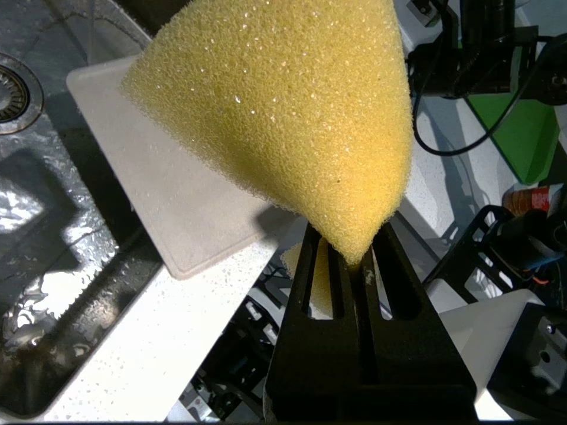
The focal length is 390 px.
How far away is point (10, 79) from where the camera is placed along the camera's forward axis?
56.0 cm

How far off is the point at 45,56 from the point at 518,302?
680 mm

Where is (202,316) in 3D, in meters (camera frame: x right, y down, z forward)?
(-0.089, 0.115, 0.433)

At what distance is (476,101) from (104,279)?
769mm

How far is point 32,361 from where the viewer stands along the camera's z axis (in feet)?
1.695

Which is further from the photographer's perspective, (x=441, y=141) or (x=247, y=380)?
(x=247, y=380)

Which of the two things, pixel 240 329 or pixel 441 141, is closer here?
pixel 441 141

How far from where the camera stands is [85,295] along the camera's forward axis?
1.854 ft

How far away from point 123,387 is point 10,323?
24.1 cm

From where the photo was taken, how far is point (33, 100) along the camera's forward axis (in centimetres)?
56.9

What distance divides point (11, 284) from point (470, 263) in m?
0.667

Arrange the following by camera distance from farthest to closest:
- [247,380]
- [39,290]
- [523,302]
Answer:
[247,380], [39,290], [523,302]

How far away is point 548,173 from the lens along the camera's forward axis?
87.2 cm

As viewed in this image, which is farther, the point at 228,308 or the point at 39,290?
the point at 39,290

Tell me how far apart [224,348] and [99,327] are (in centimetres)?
58.5

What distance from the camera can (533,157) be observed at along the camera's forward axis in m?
0.845

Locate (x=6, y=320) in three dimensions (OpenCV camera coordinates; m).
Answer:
(-0.355, 0.140, 0.518)

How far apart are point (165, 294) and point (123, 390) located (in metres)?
0.097

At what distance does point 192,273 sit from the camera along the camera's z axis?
16.96 inches

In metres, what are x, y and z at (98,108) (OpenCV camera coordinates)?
(-0.192, -0.109, 0.417)

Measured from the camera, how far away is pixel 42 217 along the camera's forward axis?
55.6 cm

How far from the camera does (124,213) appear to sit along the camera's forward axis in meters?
0.608

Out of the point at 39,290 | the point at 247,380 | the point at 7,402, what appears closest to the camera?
the point at 7,402
